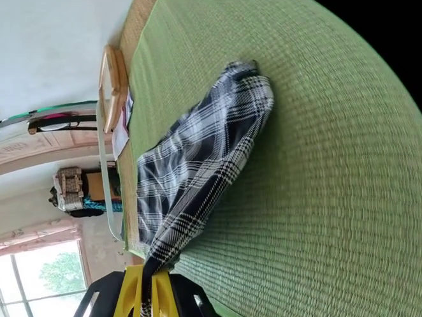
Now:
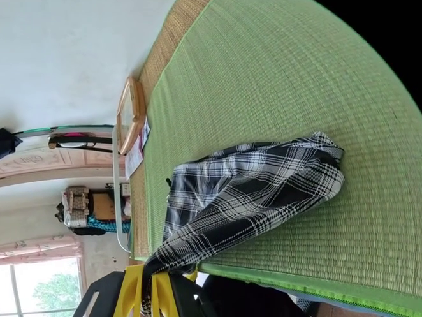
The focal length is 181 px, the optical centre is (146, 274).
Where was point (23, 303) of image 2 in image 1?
[27, 290]
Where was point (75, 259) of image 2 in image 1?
[75, 243]
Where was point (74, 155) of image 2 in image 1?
[60, 137]
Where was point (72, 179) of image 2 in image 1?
[62, 161]
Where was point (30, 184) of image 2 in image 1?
[19, 172]
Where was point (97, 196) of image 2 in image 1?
[90, 175]
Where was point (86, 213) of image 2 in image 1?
[80, 196]
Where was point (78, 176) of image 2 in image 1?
[68, 157]
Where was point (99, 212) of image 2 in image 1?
[95, 193]
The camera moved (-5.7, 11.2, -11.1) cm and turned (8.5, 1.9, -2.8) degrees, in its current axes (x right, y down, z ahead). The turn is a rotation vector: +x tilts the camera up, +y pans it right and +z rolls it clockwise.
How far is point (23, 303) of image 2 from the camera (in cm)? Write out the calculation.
Match in image 1: (27, 290)
Lens distortion: too large to triangulate
Depth by eye ≈ 359.4 cm
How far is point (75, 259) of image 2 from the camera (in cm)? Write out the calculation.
Match in image 1: (75, 243)
Lens distortion: small
With the camera's turn undone = (75, 243) rotated by (-8.5, -1.9, 2.8) degrees = (70, 266)
Shift in y = 266 - 259 = 7 px, too small to triangulate
Depth by eye ≈ 356.8 cm
